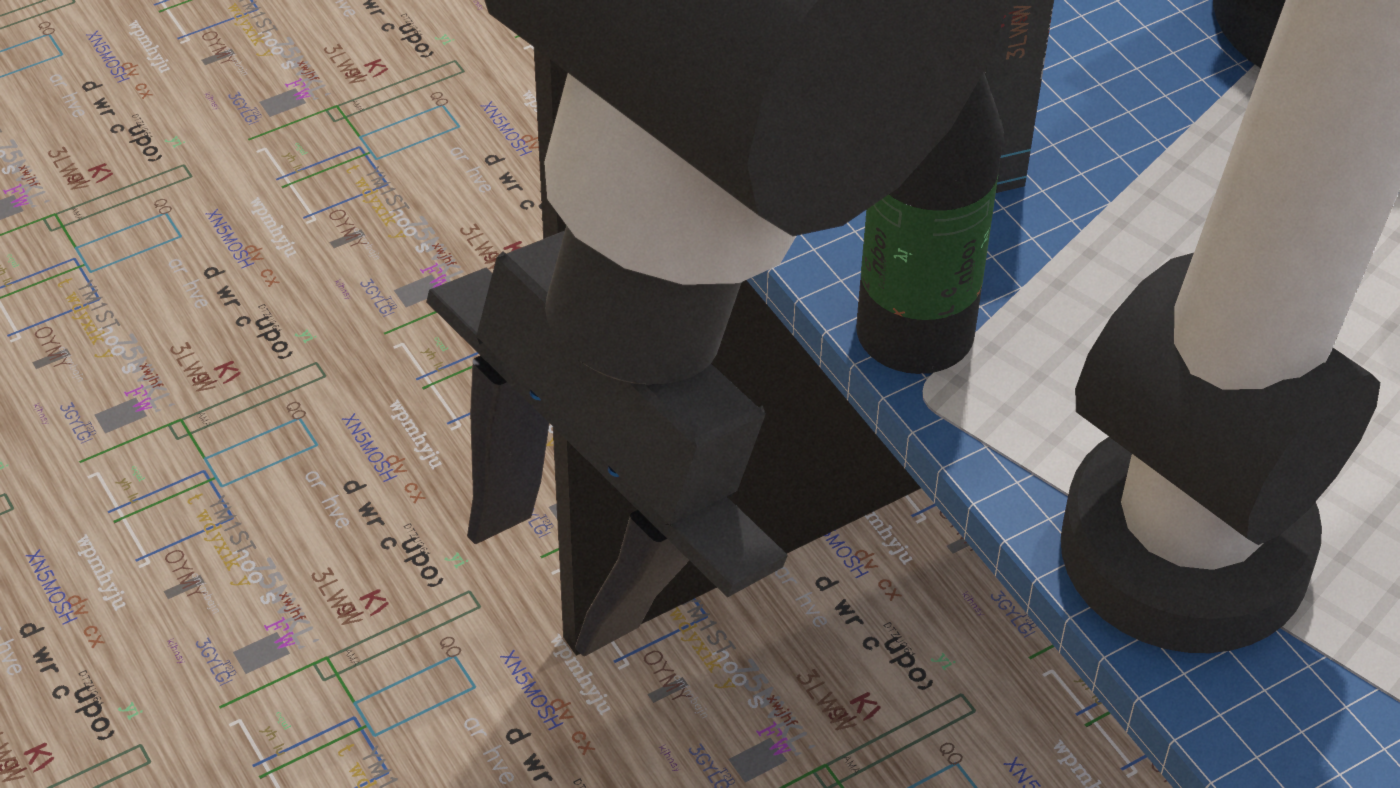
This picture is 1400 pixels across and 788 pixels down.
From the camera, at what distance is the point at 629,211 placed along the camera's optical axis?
2.012 ft

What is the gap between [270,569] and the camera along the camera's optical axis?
1.92m

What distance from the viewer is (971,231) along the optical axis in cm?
117.4

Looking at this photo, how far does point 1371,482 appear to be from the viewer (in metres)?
1.20

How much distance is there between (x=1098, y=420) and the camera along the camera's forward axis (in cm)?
109.1

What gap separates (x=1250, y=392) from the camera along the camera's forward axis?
1037 mm

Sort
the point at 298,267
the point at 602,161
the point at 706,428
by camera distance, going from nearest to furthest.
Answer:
the point at 602,161 < the point at 706,428 < the point at 298,267

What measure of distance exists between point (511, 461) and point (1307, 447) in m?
0.44

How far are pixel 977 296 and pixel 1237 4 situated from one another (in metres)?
0.28

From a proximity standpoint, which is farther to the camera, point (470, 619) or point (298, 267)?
point (298, 267)

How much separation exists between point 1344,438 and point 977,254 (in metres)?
0.20

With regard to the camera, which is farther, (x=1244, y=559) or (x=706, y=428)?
(x=1244, y=559)

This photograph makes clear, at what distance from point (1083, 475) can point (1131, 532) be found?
0.04 m

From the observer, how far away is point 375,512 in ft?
6.42

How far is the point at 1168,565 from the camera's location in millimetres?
1125

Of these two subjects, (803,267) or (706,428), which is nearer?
(706,428)

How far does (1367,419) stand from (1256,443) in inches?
3.15

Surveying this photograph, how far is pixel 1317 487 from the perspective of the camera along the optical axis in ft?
3.58

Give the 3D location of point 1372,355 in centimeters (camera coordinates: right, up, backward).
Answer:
(33.7, 1.9, -125.5)

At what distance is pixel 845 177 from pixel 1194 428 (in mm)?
488

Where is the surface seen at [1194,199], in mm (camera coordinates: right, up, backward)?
(262, 103, -1325)

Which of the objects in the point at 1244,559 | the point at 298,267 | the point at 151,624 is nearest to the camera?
the point at 1244,559

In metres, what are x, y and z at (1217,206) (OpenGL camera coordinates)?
(0.210, 0.076, -1.017)
